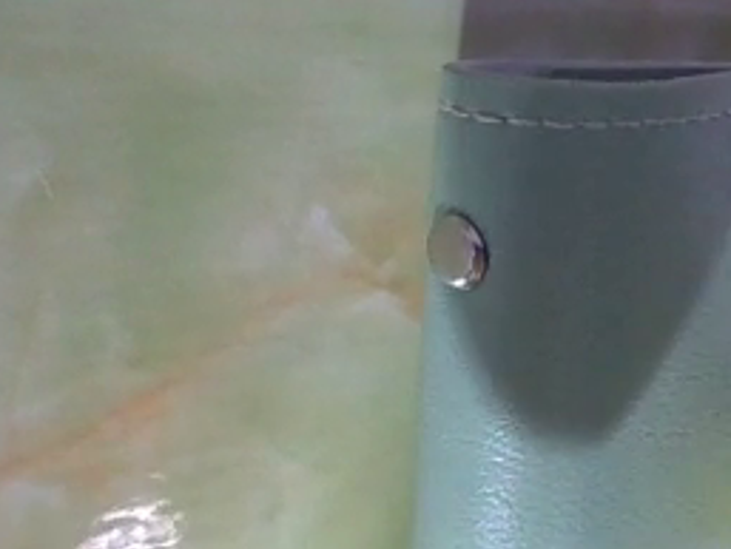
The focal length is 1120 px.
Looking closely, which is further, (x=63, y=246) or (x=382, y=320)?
(x=382, y=320)

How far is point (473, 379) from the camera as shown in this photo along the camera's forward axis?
109 millimetres

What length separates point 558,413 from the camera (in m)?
0.11

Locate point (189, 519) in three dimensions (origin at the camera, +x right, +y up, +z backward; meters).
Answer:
(-0.015, -0.021, -0.104)

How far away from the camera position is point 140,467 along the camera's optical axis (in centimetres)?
9.9

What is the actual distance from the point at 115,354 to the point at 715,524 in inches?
2.80

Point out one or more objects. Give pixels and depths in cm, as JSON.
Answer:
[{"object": "card holder", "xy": [641, 356], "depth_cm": 10.9}]

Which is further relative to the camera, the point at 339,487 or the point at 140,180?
the point at 339,487

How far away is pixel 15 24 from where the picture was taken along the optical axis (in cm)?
8.1

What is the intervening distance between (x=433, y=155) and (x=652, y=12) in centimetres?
3.4

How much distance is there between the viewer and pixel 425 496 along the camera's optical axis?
4.65 inches

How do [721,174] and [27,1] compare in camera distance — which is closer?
[27,1]

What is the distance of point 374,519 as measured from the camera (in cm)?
11.9

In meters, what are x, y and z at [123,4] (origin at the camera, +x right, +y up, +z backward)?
(-0.017, 0.020, -0.085)

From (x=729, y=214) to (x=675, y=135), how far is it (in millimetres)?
13

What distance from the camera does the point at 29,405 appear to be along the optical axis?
0.09 m

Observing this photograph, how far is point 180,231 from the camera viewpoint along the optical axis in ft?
0.31
